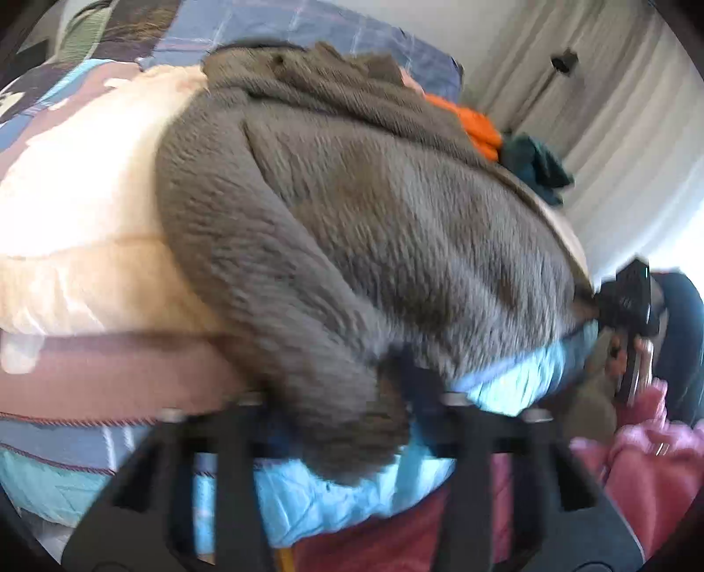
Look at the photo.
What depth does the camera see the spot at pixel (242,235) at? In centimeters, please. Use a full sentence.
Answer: In camera coordinates, the spot at pixel (242,235) has a depth of 9.8 centimeters.
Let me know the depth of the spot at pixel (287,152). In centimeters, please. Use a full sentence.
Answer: The spot at pixel (287,152) appears at a camera distance of 13.6 centimeters.
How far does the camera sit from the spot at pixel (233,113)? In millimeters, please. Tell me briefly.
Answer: The spot at pixel (233,113) sits 164 millimeters from the camera.
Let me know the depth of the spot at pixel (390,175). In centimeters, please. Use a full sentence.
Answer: The range from the camera to the spot at pixel (390,175) is 13.9 centimeters.
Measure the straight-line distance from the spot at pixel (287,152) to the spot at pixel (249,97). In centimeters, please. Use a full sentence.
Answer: Measured in 3D, the distance from the spot at pixel (287,152) to the spot at pixel (249,97) is 15.3 centimeters.
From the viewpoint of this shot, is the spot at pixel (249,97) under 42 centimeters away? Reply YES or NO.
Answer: YES
